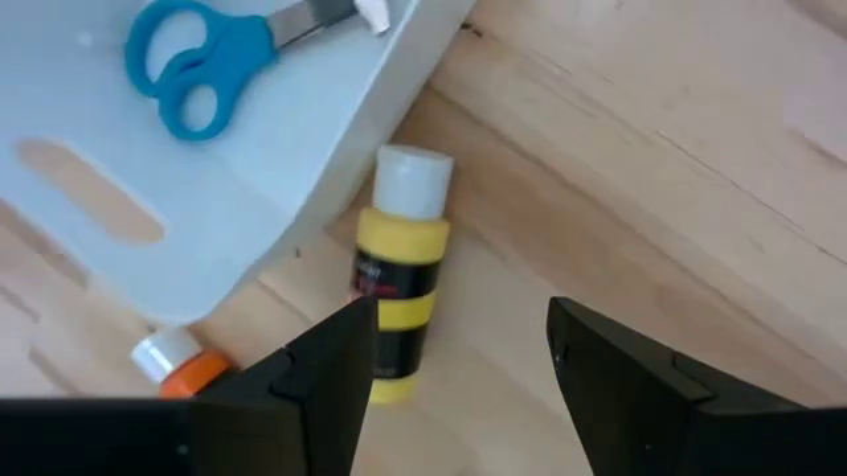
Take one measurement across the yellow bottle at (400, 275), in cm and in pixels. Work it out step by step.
Real size ~ 3.0 cm
Edges: (354, 267), (436, 282)
Apparent size = sqrt((436 - 354)**2 + (282 - 267)**2) = 83 px
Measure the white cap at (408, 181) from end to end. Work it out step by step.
Real size ~ 2.4 cm
Edges: (377, 176), (447, 189)
Apparent size = sqrt((447 - 377)**2 + (189 - 176)**2) = 71 px
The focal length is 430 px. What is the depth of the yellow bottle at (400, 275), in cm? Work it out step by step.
Depth = focal length * real size / apparent size = 430 * 3.0 / 83 = 15.5 cm
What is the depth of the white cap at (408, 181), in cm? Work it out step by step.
Depth = focal length * real size / apparent size = 430 * 2.4 / 71 = 14.5 cm
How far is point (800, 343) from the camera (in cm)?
14.7
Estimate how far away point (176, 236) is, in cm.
15.0
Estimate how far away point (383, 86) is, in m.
0.118
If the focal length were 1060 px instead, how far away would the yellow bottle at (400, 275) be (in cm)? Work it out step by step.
Depth = focal length * real size / apparent size = 1060 * 3.0 / 83 = 38.3 cm
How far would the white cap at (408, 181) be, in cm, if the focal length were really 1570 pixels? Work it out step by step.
Depth = focal length * real size / apparent size = 1570 * 2.4 / 71 = 53.1 cm
